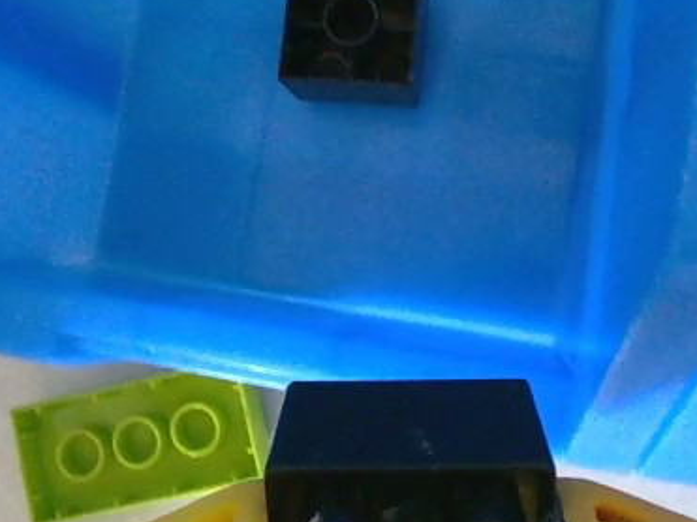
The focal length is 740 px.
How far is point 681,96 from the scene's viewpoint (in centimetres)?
8.6

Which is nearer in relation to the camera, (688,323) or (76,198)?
(688,323)

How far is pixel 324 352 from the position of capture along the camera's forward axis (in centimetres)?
14.2

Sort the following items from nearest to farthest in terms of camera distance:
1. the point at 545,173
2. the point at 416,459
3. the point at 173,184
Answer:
the point at 416,459 < the point at 545,173 < the point at 173,184

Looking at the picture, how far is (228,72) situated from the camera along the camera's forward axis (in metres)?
0.204

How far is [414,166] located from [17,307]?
98 millimetres

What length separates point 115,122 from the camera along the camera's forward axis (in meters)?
0.208

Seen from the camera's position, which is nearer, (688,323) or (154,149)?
(688,323)

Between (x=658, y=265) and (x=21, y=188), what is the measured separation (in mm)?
146

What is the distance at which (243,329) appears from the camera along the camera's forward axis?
14.5 cm

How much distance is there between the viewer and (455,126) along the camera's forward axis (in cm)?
19.1

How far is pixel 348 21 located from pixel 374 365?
8.4cm

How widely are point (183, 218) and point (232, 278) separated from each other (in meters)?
0.022

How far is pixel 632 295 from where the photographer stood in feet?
0.316

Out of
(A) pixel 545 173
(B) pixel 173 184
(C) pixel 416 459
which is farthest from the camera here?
(B) pixel 173 184

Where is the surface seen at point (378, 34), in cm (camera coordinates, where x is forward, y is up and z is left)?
(17.3, 5.3, -0.7)

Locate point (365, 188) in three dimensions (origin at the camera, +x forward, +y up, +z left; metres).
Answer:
(0.194, 0.019, -0.005)

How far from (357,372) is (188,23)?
11.9 centimetres

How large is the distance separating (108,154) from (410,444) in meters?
0.153

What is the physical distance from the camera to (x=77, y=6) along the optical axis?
18.3 centimetres

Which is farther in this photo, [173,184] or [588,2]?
[173,184]

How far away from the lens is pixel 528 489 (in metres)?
0.078

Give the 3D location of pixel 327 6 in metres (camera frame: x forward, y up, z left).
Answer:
(0.175, 0.061, 0.005)
